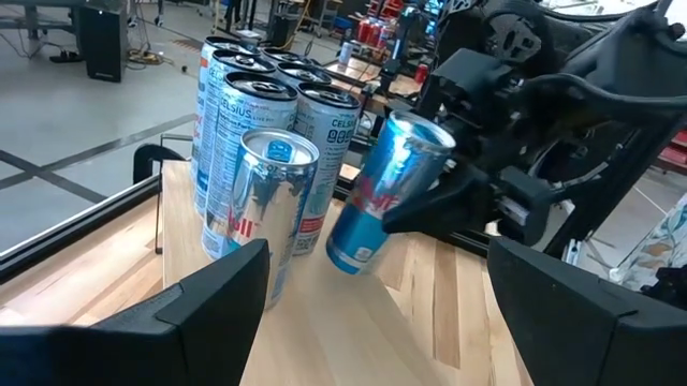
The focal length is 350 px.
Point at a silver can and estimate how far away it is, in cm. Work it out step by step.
Location: (277, 154)
Edges: (230, 207), (296, 225)
Size in the image = sqrt((296 - 230)^2 + (225 - 207)^2) = 68 px
Actual size ≈ 4.7 cm
Distance from the camera = focal length * actual size / size in the image = 350 * 4.7 / 68 = 24.2 cm
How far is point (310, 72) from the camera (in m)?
0.341
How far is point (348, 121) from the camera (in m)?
0.279
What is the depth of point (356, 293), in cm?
33.0
